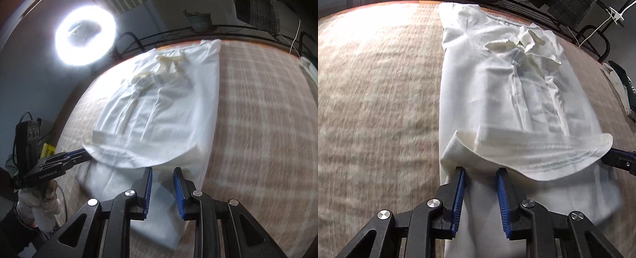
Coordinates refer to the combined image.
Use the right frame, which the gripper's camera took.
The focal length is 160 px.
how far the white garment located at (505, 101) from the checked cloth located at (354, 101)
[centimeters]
Approximately 16 centimeters.
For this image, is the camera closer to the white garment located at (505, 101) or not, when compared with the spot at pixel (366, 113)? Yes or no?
No.
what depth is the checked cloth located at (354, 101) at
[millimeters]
130 millimeters, roughly.
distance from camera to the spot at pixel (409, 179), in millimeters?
Approximately 114 millimeters.
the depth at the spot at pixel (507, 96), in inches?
Maybe 7 inches.
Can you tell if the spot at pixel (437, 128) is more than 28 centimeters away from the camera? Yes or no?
No.
